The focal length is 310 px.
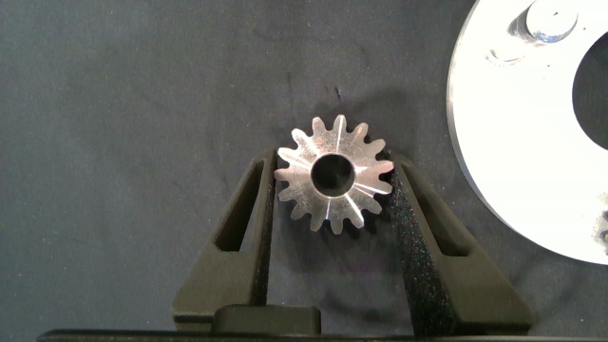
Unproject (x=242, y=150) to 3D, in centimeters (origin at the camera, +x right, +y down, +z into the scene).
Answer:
(-2.6, -0.9, 13.2)

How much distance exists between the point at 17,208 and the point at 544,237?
23.3 centimetres

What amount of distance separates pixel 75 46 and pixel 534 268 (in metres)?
0.22

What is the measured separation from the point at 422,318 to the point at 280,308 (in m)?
0.04

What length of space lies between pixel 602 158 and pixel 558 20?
0.06 meters

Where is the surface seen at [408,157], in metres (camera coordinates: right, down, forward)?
(0.044, -0.006, 0.128)

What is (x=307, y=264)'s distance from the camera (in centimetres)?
13.8

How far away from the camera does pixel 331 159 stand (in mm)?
125

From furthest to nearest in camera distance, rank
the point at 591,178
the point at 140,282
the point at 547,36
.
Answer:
1. the point at 140,282
2. the point at 591,178
3. the point at 547,36

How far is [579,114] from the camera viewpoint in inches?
4.78

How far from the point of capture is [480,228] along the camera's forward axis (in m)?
0.13

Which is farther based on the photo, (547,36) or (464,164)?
(464,164)

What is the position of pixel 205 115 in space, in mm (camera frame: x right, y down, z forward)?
(-42, -24, 132)

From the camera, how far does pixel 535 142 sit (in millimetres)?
119

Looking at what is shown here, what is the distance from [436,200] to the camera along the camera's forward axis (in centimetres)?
9.5

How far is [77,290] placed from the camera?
0.15m

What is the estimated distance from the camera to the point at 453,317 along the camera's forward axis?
0.06m

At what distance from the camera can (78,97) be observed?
0.13 meters

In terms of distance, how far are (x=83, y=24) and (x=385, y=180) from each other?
143mm

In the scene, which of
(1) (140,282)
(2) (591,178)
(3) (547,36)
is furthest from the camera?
(1) (140,282)

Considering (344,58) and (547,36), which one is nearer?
(547,36)

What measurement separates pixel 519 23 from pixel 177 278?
16.7cm

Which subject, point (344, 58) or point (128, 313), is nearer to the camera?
point (344, 58)
